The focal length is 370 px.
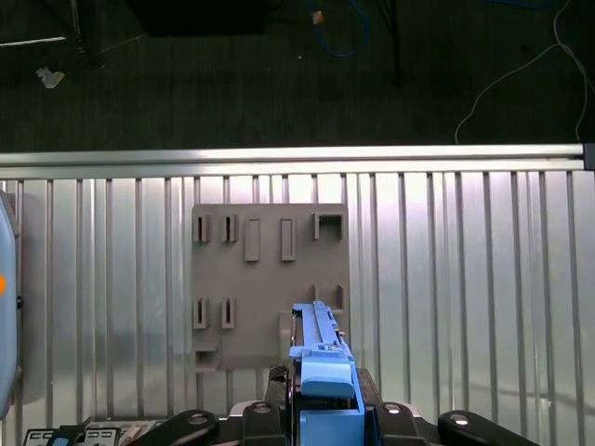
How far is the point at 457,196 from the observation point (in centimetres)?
50.8

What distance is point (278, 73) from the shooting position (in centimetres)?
132.8

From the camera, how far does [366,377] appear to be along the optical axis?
138mm

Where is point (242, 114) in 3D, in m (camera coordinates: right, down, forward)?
(-0.200, -0.407, 1.321)

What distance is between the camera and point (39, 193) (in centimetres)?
49.0

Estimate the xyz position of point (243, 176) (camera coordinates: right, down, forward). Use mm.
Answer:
(-74, -70, 499)

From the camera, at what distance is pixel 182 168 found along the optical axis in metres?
0.497

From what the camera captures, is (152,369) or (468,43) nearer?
(152,369)

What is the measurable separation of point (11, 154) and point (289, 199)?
1.245 ft

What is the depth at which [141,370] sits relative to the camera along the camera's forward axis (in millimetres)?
488

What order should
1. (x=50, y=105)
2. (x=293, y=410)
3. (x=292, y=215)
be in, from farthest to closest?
1. (x=50, y=105)
2. (x=292, y=215)
3. (x=293, y=410)

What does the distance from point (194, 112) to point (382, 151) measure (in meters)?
0.997

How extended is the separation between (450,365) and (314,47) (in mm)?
1196

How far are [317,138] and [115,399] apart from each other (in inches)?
41.39

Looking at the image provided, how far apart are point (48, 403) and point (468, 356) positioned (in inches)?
22.36

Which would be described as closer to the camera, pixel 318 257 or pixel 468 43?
pixel 318 257

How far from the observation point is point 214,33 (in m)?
1.327

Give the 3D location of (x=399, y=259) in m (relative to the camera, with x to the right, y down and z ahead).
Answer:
(0.139, 0.044, 0.502)

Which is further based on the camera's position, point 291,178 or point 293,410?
point 291,178

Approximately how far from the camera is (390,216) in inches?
19.83

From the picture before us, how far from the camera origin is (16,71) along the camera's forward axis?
1302 mm

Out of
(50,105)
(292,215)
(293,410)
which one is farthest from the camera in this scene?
(50,105)

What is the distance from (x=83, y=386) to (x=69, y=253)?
0.589 feet
